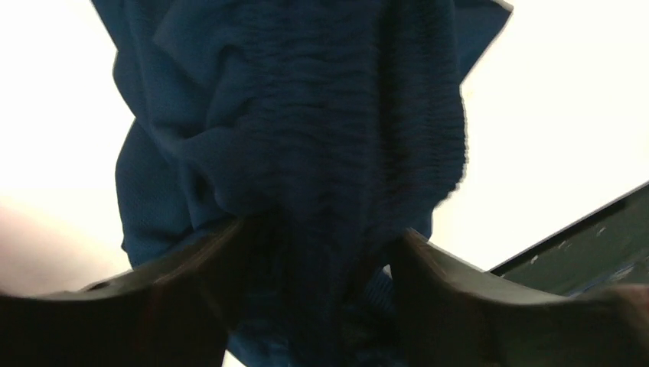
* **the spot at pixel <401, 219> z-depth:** 13.1 cm.
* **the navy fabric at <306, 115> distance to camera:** 12.8 cm.
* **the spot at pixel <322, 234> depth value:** 12.9 cm.
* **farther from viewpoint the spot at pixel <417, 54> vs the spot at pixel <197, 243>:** The spot at pixel <417, 54>.
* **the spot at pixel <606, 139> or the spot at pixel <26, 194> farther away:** The spot at pixel <606, 139>.
